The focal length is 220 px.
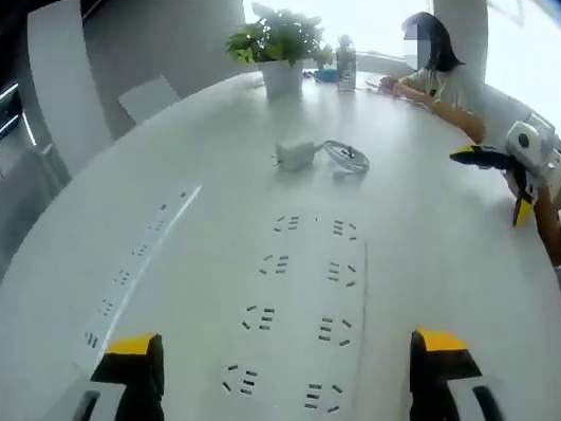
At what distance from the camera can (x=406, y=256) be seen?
195 mm

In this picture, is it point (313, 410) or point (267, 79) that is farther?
point (267, 79)

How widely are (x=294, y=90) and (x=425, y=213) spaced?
2.050ft

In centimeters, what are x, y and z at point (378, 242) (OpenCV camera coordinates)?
(10.0, 3.1, 21.1)

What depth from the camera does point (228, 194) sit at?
285 mm

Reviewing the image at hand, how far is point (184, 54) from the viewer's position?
5.470 feet

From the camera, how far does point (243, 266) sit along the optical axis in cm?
20.1

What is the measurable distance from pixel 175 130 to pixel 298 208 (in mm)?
447

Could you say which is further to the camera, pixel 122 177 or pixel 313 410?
pixel 122 177

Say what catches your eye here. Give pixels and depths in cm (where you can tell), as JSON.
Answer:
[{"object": "bottle", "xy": [346, 65], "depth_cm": 64.9}, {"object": "power strip", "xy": [298, 332], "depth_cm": 12.6}, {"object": "potted plant", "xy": [280, 47], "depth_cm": 54.7}, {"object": "person", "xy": [431, 68]}, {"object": "white charger", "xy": [296, 154], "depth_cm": 30.7}, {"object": "white bench", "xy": [441, 242], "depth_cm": 20.2}]

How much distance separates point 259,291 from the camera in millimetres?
157

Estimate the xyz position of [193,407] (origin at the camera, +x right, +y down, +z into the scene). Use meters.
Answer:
(-0.065, 0.142, 0.106)

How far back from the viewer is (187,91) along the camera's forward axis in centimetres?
193.8

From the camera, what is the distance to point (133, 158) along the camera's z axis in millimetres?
435

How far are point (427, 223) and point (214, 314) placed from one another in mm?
247

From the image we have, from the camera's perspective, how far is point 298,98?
0.62 m

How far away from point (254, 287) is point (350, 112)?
1.643ft

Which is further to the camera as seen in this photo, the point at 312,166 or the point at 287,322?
the point at 312,166
